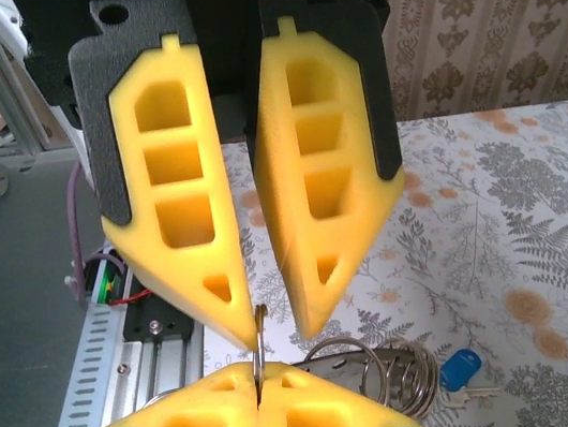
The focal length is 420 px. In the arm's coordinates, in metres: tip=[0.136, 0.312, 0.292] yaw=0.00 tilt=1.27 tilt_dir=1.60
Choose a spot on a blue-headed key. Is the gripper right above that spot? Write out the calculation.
Blue-headed key: at (460, 370)
Going straight down, the gripper lands at: (257, 383)
Offset right in the image ~ 0.158 m
Offset up in the image ~ 0.134 m
Image right, in the arm's axes = (cos(yaw), sin(yaw)) = (cos(0.00), sin(0.00)) = (1.000, 0.000)
Image up, in the arm's axes = (-sin(yaw), cos(yaw)) = (0.000, 1.000)
Move = offset right * image right + offset up * image up = 0.158 * (1.000, 0.000) + 0.134 * (0.000, 1.000) = (0.158, 0.134) m
Goal = tip + move = (0.136, 0.312) + (0.158, 0.134) = (0.294, 0.446) m
Length of the move = sqrt(0.158**2 + 0.134**2) = 0.207 m
Lined up (within 0.02 m)? 0.207 >= 0.02, so no
